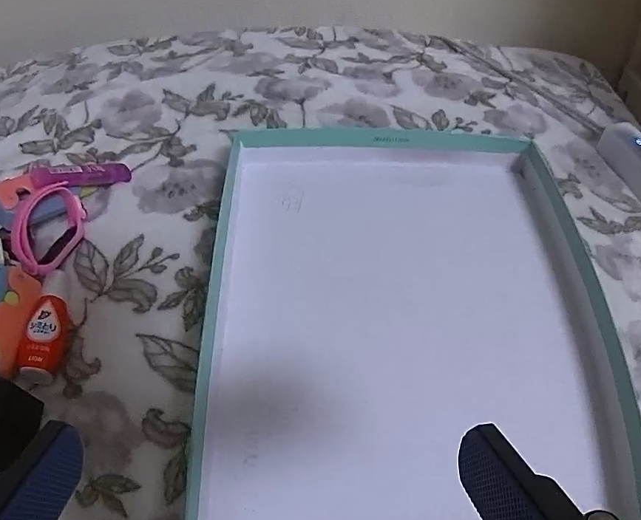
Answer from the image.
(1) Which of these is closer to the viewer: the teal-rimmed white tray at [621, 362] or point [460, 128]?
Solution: The teal-rimmed white tray at [621, 362].
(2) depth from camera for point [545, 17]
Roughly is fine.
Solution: 499 mm.
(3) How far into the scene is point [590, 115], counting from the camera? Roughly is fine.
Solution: 428 mm.
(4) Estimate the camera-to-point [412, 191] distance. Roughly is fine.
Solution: 328 mm.
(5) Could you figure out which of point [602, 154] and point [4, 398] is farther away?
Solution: Point [602, 154].
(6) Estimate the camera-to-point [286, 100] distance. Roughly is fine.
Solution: 403 mm.
